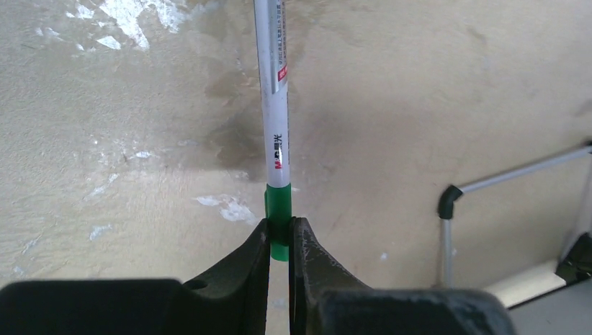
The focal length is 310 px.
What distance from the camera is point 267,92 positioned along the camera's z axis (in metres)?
0.112

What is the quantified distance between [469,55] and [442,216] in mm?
114

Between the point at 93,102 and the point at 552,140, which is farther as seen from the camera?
the point at 552,140

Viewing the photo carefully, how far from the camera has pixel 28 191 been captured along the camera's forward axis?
0.151 metres

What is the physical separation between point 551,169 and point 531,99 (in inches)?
3.06

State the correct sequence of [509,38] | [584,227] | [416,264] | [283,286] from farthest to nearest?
[584,227] > [416,264] > [509,38] > [283,286]

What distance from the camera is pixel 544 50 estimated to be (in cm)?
19.6

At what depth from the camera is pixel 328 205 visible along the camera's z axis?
0.202 meters

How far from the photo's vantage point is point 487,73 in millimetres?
192

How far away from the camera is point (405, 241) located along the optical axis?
0.780ft

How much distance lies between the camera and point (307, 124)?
0.572ft

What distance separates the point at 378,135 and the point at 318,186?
4.9cm

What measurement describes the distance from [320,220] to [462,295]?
0.174 metres

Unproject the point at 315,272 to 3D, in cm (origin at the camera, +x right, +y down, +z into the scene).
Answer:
(0.5, 2.8, 8.1)

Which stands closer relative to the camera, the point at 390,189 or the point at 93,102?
the point at 93,102

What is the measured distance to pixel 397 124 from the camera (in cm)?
19.0

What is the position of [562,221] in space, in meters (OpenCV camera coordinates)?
(0.254, 0.051, 0.285)

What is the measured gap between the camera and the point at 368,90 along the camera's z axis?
0.575 feet

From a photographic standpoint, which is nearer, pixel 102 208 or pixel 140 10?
pixel 140 10

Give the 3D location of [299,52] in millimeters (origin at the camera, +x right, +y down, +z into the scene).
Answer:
(2, -58, 157)

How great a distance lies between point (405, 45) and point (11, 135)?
19.7cm

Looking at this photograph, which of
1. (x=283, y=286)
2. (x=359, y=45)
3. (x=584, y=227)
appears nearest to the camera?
(x=283, y=286)

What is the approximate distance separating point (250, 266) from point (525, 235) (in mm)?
299
